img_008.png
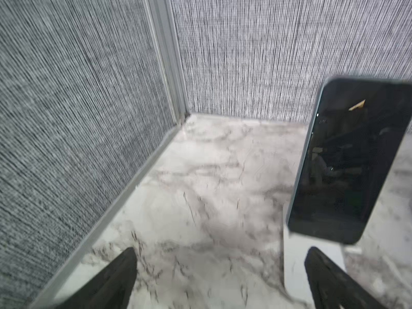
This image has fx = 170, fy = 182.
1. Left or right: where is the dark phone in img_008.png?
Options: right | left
right
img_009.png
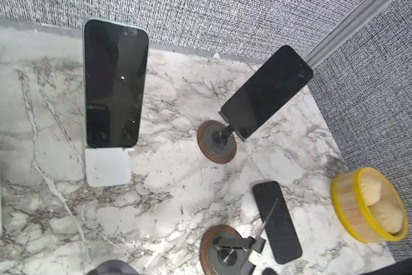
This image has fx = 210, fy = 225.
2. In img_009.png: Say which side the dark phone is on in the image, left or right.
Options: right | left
left
